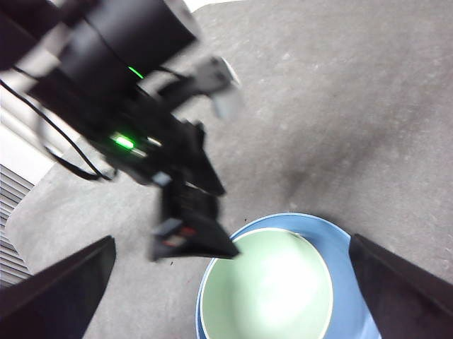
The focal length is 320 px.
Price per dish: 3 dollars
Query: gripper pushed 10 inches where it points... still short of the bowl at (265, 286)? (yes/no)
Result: no
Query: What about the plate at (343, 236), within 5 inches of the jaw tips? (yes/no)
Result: no
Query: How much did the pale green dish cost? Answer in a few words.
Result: Can't tell from the photo.
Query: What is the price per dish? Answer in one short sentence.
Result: The price per dish is 3 dollars.
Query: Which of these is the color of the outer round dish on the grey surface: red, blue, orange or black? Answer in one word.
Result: Blue
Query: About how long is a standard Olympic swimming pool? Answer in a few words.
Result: About 50 metres.
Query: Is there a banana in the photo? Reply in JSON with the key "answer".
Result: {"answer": "no"}
